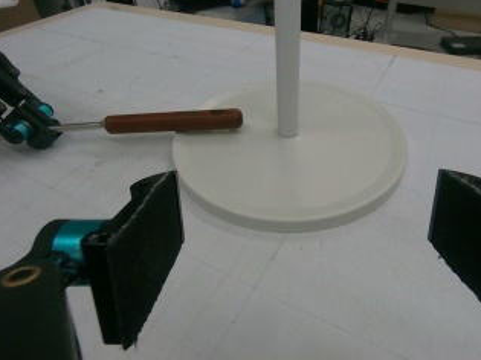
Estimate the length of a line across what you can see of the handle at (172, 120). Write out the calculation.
Real span ≈ 12.3 cm
Edge pixels: (104, 124), (241, 118)
Span in the image = √((241 − 104)² + (124 − 118)²) = 137 px
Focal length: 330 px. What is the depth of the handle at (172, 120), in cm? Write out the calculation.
Depth = focal length × real span ÷ span in the image = 330 × 12.3 ÷ 137 = 29.6 cm
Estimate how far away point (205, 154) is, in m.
0.28
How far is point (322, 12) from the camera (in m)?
1.76
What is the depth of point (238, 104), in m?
0.34
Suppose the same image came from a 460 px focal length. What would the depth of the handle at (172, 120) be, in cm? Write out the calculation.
Depth = focal length × real span ÷ span in the image = 460 × 12.3 ÷ 137 = 41.3 cm
